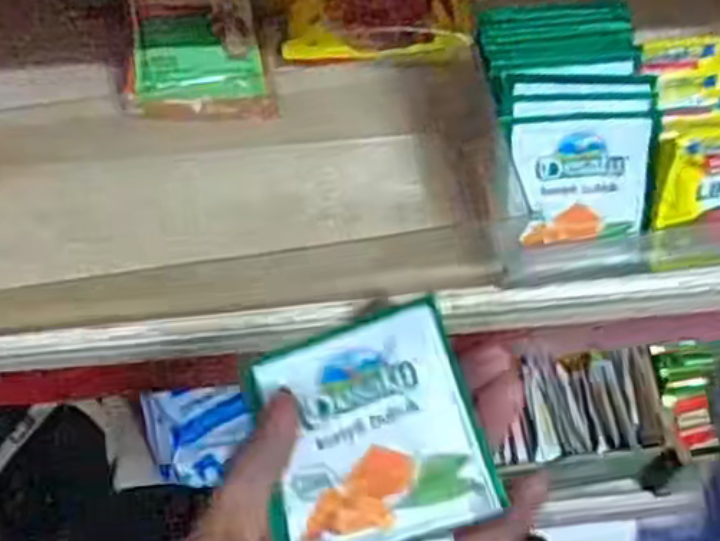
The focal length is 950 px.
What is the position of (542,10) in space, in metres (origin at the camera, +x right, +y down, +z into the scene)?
(0.094, -0.135, 0.500)

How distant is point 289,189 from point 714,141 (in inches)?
8.68

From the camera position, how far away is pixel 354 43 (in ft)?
1.875

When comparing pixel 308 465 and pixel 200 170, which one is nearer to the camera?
pixel 308 465

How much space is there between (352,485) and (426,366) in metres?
0.048

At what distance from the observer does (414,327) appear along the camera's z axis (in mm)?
348

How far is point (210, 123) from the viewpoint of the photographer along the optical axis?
541 mm

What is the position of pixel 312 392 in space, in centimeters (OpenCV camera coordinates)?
(-1.8, 4.4, 34.8)

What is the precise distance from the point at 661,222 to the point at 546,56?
0.105m

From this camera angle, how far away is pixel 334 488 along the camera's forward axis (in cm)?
32.8

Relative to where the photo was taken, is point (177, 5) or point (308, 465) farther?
point (177, 5)

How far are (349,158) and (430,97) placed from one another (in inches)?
2.52

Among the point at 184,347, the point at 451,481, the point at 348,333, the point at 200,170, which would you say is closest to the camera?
the point at 451,481

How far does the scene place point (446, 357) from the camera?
34.0 centimetres

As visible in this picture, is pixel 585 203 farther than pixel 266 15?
No

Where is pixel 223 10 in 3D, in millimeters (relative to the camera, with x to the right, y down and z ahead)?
(-81, -153, 551)

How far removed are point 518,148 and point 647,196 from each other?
0.073m

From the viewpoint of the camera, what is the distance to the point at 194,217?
51.5 centimetres

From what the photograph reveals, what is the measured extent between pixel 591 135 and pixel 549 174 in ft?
0.092

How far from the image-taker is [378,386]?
0.340 meters

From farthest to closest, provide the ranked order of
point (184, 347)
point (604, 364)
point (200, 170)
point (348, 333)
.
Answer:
point (604, 364) > point (200, 170) > point (184, 347) > point (348, 333)

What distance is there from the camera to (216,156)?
0.534m

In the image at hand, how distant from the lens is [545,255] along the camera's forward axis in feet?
1.665
